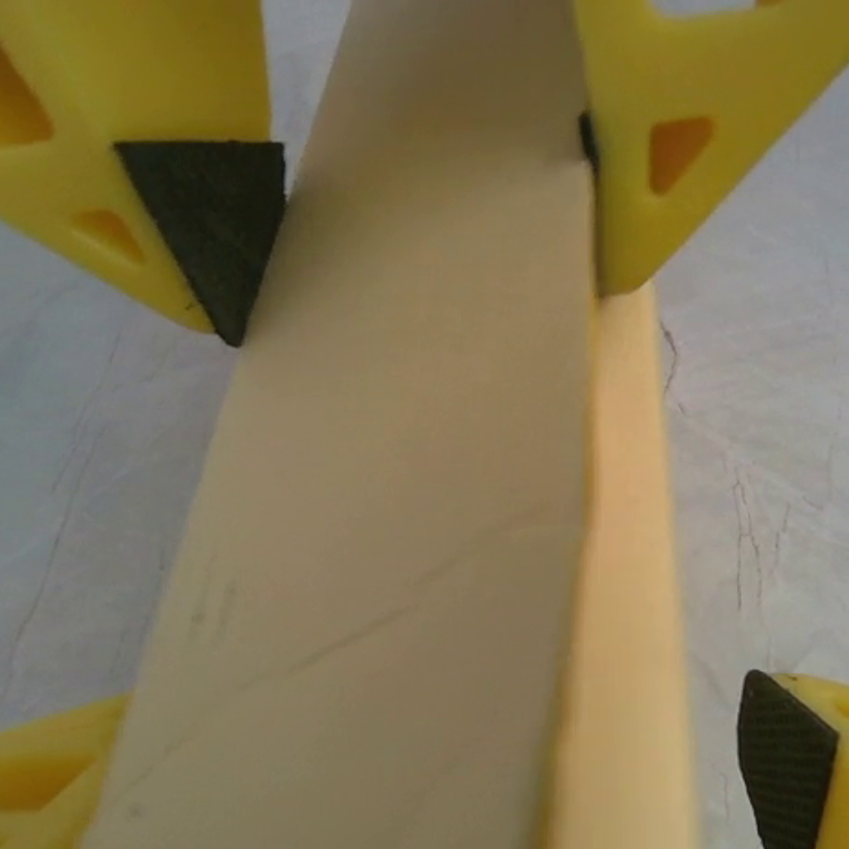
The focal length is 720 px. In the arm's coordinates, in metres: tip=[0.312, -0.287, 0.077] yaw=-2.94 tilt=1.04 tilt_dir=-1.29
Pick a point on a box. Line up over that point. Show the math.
Box: at (410, 551)
Where the gripper would land: (497, 713)
Error right in the picture ≈ 0.000 m
Error up in the picture ≈ 0.002 m
Picture right, in the arm's axes = (cos(yaw), sin(yaw)) = (cos(-2.94), sin(-2.94)) = (-0.980, -0.200)
Picture up, in the arm's axes = (-sin(yaw), cos(yaw)) = (0.200, -0.980)
Move = error right × picture right + error up × picture up = 0.000 × (-0.980, -0.200) + 0.002 × (0.200, -0.980) = (0.000, -0.002) m
Target = tip + move = (0.312, -0.287) + (0.000, -0.002) = (0.312, -0.289) m
Distance to move = √(0.000² + (-0.002)²) = 0.002 m
Lined up to begin with (within 0.02 m)? 0.002 < 0.02, so yes
